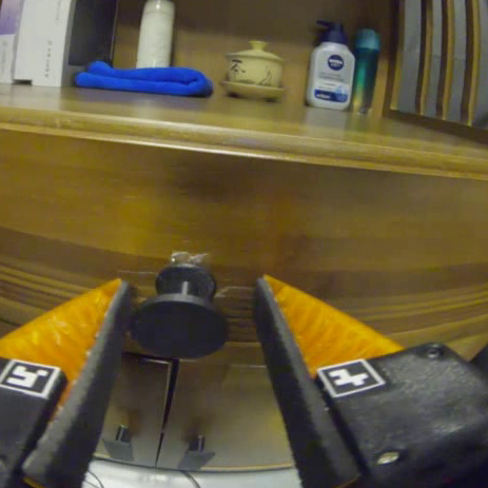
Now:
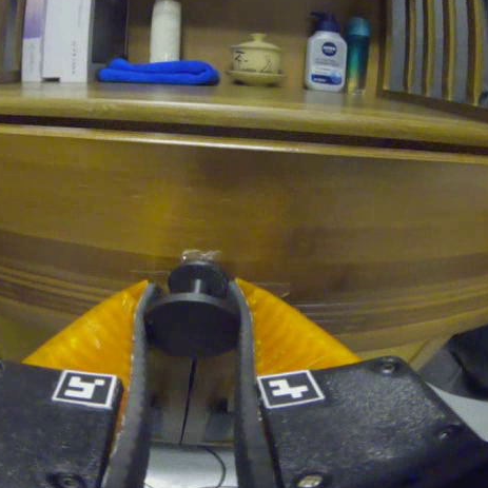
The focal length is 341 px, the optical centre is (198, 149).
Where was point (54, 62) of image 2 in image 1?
[26, 63]
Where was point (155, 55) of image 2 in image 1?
[142, 60]
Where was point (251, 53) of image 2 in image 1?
[249, 62]
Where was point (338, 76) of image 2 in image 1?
[344, 93]
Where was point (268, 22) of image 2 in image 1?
[269, 30]
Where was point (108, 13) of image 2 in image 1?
[93, 10]
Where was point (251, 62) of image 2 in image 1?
[249, 73]
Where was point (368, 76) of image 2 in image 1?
[375, 94]
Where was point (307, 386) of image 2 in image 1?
on the gripper
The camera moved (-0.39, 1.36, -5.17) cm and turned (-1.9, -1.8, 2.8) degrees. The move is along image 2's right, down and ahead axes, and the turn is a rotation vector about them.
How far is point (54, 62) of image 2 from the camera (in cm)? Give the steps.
In image 1: (26, 63)
Lens distortion: too large to triangulate
Depth by eye ≈ 37.7 cm
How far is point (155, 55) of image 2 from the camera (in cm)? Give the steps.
In image 1: (142, 60)
Lens distortion: too large to triangulate
Depth by eye ≈ 46.2 cm
